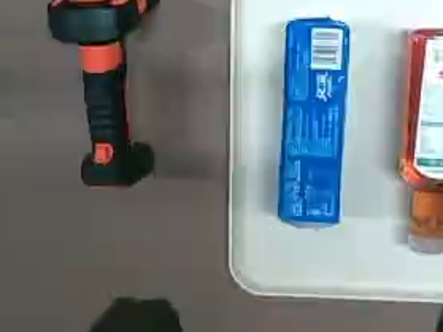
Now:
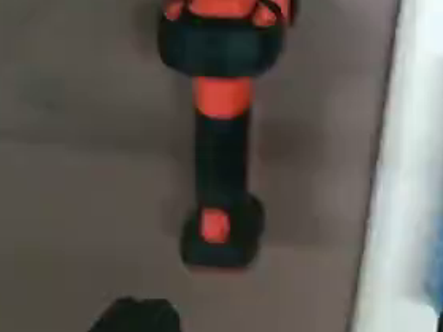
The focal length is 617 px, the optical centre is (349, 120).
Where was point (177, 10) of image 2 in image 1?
[60, 0]
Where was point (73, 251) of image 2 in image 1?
[15, 197]
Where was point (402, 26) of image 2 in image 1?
[235, 5]
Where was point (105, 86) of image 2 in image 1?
[28, 69]
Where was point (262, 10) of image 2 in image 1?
out of view
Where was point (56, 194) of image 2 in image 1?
out of view
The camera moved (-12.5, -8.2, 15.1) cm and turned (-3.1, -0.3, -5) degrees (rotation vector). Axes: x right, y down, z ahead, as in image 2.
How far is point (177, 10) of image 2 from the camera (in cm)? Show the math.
Same point in image 1: (60, 0)
Lens distortion: small
Corrected for the turn = (60, 0) rotated by (3.1, 0.3, 5) degrees = (73, -60)
Disparity in x = 73 - 177 = -104 px
Pixels from centre = 73 - 349 = -276 px
Depth = (focal length * move right - pixels from centre * move ahead) / disparity = (617 * (-12.5) - (-276) * 15.1) / (-104) = (-7712.5 - (-4167.6)) / (-104) = -3544.9 / (-104) = 34.1 cm
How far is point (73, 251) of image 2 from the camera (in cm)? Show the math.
Same point in image 1: (15, 197)
Lens distortion: small
Corrected for the turn = (15, 197) rotated by (3.1, 0.3, 5) degrees = (17, 134)
Disparity in y = 134 - 251 = -117 px
Pixels from centre = 134 - 120 = 14 px
Depth = (focal length * move down - pixels from centre * move ahead) / disparity = (617 * (-8.2) - 14 * 15.1) / (-117) = (-5059.4 - 211.4) / (-117) = -5270.8 / (-117) = 45.0 cm
